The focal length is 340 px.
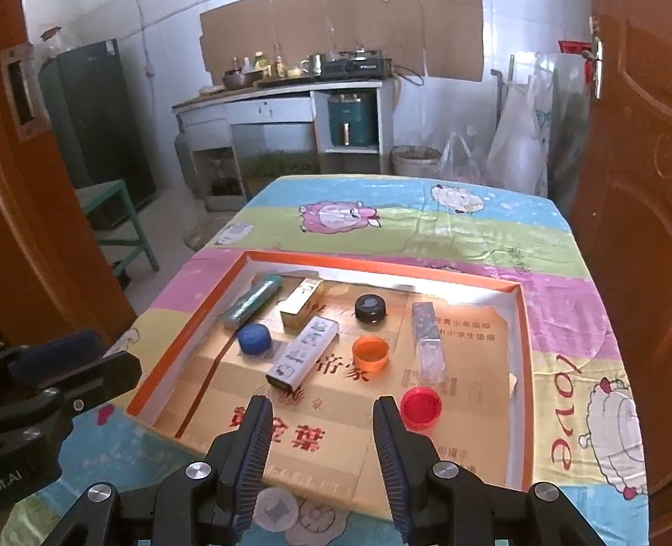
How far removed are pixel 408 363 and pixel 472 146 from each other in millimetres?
1301

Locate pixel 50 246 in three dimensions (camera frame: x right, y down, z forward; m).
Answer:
(-0.271, -0.037, 0.241)

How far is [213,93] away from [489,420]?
2.054 meters

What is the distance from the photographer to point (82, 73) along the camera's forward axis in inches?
62.59

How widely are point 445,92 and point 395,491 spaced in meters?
2.068

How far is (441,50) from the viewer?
5.225 feet

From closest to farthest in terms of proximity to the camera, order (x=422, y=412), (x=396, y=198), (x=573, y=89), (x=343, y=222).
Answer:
(x=422, y=412)
(x=343, y=222)
(x=396, y=198)
(x=573, y=89)

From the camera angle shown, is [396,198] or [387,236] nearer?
[387,236]

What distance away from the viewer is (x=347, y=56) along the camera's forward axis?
1426 millimetres

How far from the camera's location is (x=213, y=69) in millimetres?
1993

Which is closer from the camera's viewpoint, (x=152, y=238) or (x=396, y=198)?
(x=396, y=198)

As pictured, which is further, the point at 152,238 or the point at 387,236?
the point at 152,238

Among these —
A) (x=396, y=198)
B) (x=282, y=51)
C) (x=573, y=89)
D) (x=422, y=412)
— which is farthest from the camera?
(x=282, y=51)

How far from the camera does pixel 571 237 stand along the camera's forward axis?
432mm

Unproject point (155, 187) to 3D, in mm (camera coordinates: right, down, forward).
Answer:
(-1571, -804, 2656)

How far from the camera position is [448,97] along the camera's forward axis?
171.6 centimetres

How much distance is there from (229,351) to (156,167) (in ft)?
9.463

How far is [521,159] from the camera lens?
3.872ft

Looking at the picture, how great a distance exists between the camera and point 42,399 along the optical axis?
0.084m

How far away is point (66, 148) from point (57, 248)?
237.6cm

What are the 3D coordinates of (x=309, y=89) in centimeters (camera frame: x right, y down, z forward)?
(-12.0, -89.1, 147.3)

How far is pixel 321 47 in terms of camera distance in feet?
5.782

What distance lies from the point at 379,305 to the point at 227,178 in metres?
1.965
